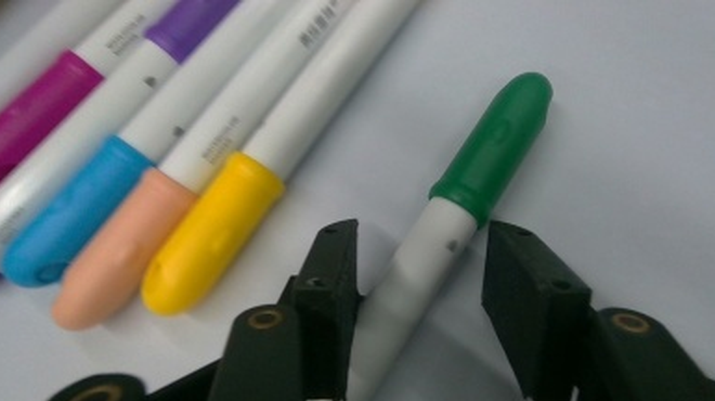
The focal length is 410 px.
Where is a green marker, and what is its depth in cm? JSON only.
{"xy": [468, 190], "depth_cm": 10.6}
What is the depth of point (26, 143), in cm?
12.2
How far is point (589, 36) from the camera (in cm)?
13.2
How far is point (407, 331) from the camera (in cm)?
10.4
